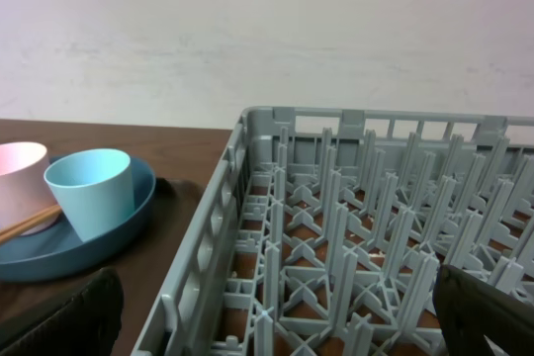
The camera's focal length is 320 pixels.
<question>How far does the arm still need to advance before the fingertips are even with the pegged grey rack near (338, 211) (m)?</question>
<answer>To be level with the pegged grey rack near (338, 211), the gripper must still advance 0.157 m.</answer>
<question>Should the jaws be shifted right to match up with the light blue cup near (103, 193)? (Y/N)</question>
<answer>N</answer>
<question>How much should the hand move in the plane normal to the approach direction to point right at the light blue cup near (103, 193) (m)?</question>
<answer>To line the gripper up with the light blue cup near (103, 193) in its own frame, it should move 0.154 m to the left and 0.064 m down.</answer>
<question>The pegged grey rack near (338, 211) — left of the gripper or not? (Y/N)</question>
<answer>N</answer>
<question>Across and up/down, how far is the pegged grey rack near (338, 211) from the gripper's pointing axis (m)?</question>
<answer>Aligning the claw with the pegged grey rack near (338, 211) in the gripper frame takes 0.054 m to the right and 0.064 m down.</answer>
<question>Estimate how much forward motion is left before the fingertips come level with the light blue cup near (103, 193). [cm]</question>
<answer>Moving straight along its axis, the tool tip reaches the level of the light blue cup near (103, 193) after 18.6 cm.</answer>
